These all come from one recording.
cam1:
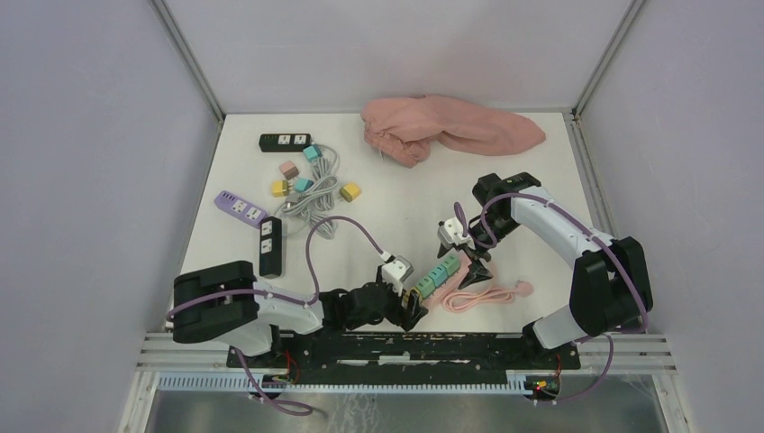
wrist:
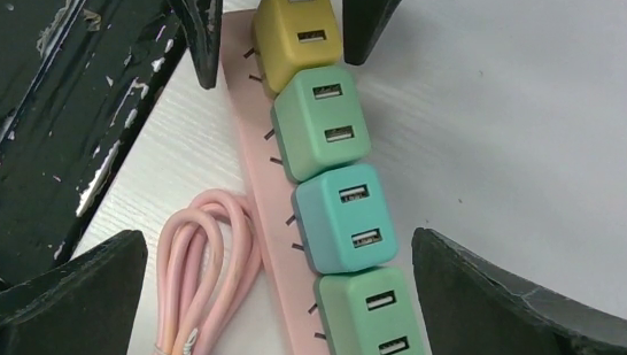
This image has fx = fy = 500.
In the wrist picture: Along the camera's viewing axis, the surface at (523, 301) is 9 cm out.
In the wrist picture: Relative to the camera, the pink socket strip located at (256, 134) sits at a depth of 23 cm.
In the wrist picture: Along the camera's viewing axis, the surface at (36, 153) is 27 cm out.
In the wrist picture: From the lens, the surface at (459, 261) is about 11 cm away.
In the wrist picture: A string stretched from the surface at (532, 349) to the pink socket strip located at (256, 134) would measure 17 cm.
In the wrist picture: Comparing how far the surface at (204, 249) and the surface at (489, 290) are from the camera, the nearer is the surface at (489, 290).
